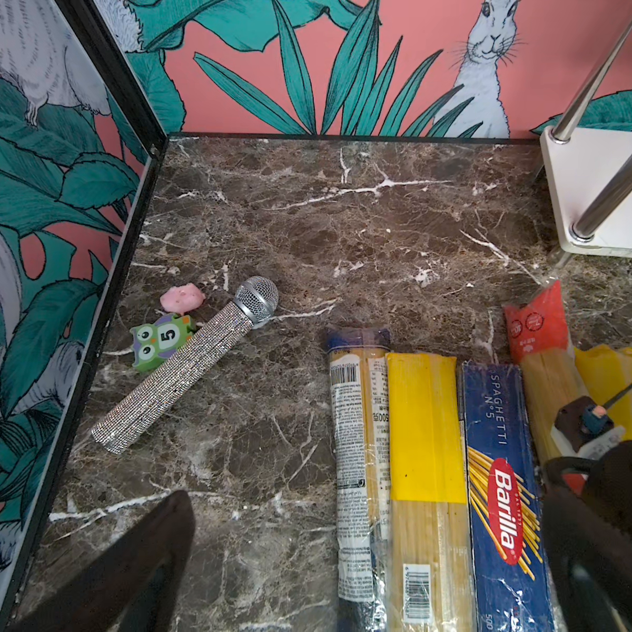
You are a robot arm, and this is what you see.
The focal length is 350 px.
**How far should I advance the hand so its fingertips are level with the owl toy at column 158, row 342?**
roughly 29.5 centimeters

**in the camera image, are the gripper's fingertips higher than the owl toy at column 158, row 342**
no

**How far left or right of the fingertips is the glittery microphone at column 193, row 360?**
left: 18.3 centimeters

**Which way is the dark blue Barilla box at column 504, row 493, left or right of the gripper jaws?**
right

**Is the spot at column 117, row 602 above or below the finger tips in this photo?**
below

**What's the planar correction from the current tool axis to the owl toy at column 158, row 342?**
left: 23.7 centimeters and down: 13.5 centimeters

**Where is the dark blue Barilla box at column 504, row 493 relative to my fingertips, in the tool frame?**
right: 13.7 centimeters, down: 21.5 centimeters and forward: 16.6 centimeters

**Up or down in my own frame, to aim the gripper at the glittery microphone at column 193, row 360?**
down

